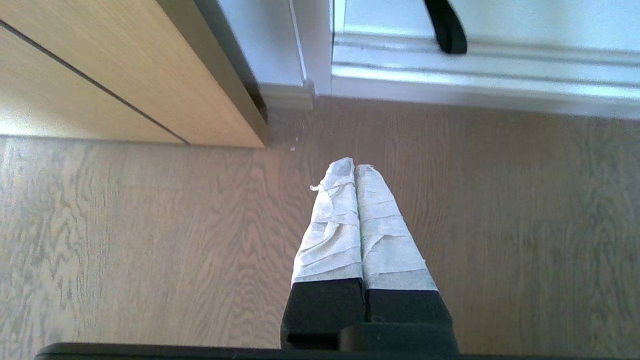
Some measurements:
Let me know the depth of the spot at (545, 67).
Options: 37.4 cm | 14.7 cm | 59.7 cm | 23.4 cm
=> 59.7 cm
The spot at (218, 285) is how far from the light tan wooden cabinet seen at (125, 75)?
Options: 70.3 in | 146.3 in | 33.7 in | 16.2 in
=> 16.2 in
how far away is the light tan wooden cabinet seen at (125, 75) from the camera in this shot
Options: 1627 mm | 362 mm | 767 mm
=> 362 mm
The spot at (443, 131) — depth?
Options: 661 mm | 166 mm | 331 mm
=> 661 mm
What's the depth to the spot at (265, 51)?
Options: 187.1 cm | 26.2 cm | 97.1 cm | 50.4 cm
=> 50.4 cm
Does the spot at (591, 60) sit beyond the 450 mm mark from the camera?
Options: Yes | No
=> Yes
